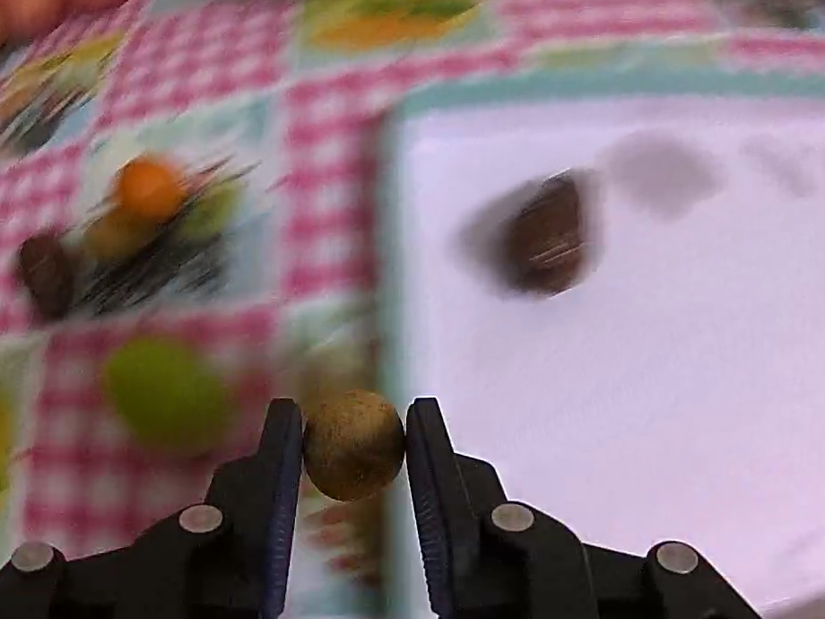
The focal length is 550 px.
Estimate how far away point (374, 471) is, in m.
0.117
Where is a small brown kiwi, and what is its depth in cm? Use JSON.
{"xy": [355, 445], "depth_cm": 11.7}
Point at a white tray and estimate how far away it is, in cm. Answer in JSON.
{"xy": [691, 376], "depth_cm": 16.1}
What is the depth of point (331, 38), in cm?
27.8
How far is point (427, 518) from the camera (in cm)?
8.6
